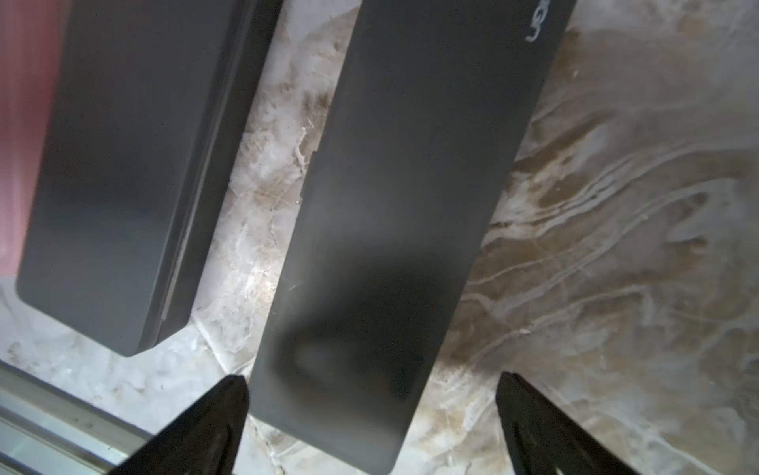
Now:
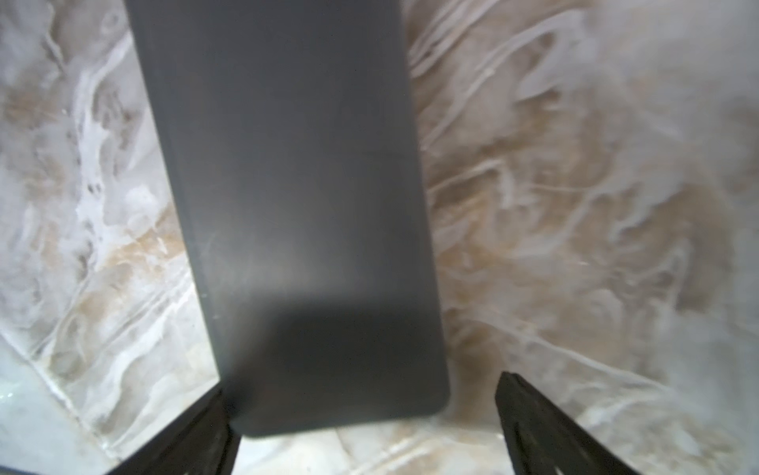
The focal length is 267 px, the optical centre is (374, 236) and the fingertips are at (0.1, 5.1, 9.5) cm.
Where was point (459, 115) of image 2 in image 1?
[614, 246]
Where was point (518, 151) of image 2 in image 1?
[662, 282]
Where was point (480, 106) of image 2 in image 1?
[633, 242]
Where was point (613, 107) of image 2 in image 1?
[754, 258]
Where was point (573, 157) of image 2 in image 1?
[712, 293]
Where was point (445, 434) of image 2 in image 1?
out of view
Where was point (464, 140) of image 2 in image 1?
[615, 266]
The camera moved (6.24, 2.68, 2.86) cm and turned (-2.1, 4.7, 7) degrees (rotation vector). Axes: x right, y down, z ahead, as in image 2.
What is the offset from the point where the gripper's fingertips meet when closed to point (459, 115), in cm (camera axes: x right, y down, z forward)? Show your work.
Match in image 1: (614, 246)
Lens distortion: small
Corrected for the turn = (614, 246) rotated by (2.1, -4.7, -7) degrees = (576, 210)
Parallax in x = 576 - 459 = 117 px
Pixels from centre = 576 - 374 = 202 px
Depth = (focal length * move right - pixels from centre * move ahead) / parallax = (267 * 6.24 - 202 * 2.86) / 117 = (1666.08 - 577.72) / 117 = 1088.36 / 117 = 9.3 cm
Right of the camera: about 3.0 cm
Down from the camera: about -4.0 cm
From the fingertips = (right, down, depth) - fingertips = (3.0, -4.0, 9.3) - (0.1, 5.1, 9.5) = (2.9, -9.1, -0.2) cm
Would closing now pinch that exact spot? no
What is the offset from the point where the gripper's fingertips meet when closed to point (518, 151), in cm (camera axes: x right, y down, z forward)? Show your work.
Match in image 1: (662, 282)
Lens distortion: small
Corrected for the turn = (662, 282) rotated by (2.1, -4.7, -7) degrees = (620, 238)
Parallax in x = 620 - 518 = 102 px
Pixels from centre = 620 - 374 = 246 px
Depth = (focal length * move right - pixels from centre * move ahead) / parallax = (267 * 6.24 - 246 * 2.86) / 102 = (1666.08 - 703.56) / 102 = 962.52 / 102 = 9.4 cm
Right of the camera: about 5.2 cm
Down from the camera: about -2.8 cm
From the fingertips = (right, down, depth) - fingertips = (5.2, -2.8, 9.4) - (0.1, 5.1, 9.5) = (5.1, -7.9, -0.1) cm
Would closing now pinch that exact spot? no
